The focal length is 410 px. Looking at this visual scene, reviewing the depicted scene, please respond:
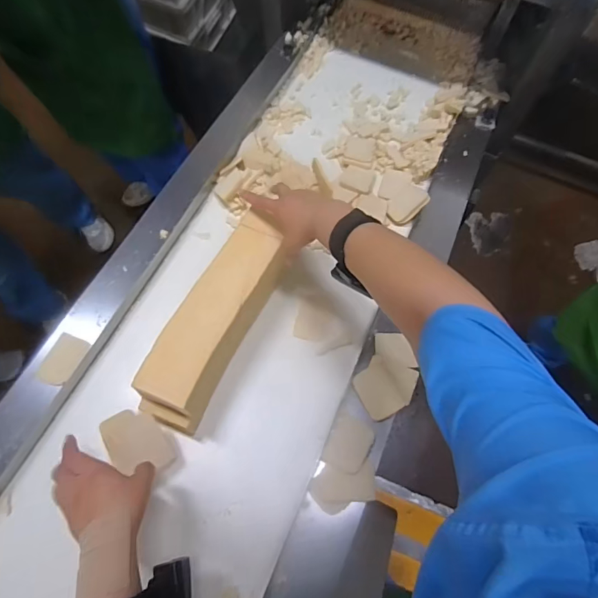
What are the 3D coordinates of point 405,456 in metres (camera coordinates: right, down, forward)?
(0.153, 0.226, 0.577)

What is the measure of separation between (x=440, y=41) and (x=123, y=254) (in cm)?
88.4

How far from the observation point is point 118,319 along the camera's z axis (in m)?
0.665

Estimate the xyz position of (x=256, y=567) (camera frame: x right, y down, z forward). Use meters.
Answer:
(-0.054, 0.347, 0.528)

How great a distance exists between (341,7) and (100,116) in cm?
69.9

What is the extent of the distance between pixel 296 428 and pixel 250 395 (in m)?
0.085

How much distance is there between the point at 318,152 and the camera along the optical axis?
84.2 centimetres

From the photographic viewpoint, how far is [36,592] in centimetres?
53.3

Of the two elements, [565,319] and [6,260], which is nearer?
[565,319]

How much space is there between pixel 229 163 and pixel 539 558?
29.51 inches

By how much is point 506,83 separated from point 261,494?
3.426ft

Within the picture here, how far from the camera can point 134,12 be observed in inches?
42.01

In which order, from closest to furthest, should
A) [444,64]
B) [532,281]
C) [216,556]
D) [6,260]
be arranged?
[216,556] < [444,64] < [6,260] < [532,281]

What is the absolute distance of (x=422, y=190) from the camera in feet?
2.604

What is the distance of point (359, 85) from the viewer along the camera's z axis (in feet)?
3.045

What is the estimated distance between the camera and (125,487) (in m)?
0.430

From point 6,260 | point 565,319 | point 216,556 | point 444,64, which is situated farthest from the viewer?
point 6,260

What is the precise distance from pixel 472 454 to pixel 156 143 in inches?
52.41

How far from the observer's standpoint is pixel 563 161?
176.6 cm

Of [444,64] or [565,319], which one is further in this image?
[565,319]

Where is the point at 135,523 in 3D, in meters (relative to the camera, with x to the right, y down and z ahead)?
(-0.163, 0.225, 0.416)

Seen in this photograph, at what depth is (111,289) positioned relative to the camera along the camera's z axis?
68.3 cm

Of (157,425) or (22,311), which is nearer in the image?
(157,425)
